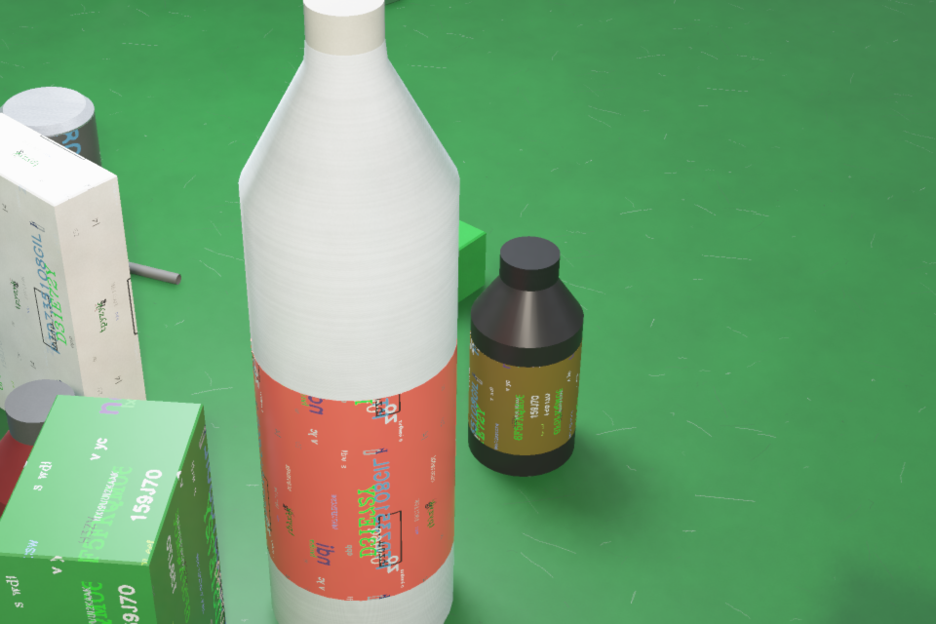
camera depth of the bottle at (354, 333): 24.7 inches
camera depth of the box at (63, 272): 30.0 inches
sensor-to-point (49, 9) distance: 50.8 inches
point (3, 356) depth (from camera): 33.5 inches
